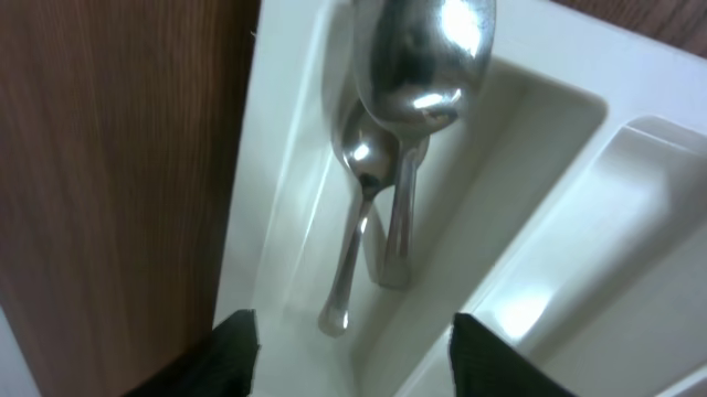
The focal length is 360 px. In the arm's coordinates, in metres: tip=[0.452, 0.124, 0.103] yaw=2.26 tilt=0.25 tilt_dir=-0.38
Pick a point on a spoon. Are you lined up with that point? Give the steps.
Spoon: at (369, 143)
Spot straight below the gripper: (394, 168)
Gap right in the image ≈ -0.012 m
Gap up in the image ≈ 0.012 m
Image right, in the arm's axes = (cos(yaw), sin(yaw)) = (cos(2.26), sin(2.26)) = (-0.636, 0.772)
Image up, in the arm's axes = (-sin(yaw), cos(yaw)) = (-0.772, -0.636)
Move = gap right × image right + gap up × image up = -0.012 × (-0.636, 0.772) + 0.012 × (-0.772, -0.636) = (-0.002, -0.017) m
Goal = tip + move = (0.452, 0.124) + (-0.002, -0.017) = (0.450, 0.107) m
Length of the move = √((-0.002)² + (-0.017)²) = 0.017 m
Lined up (within 0.02 m)? 0.017 < 0.02, so yes
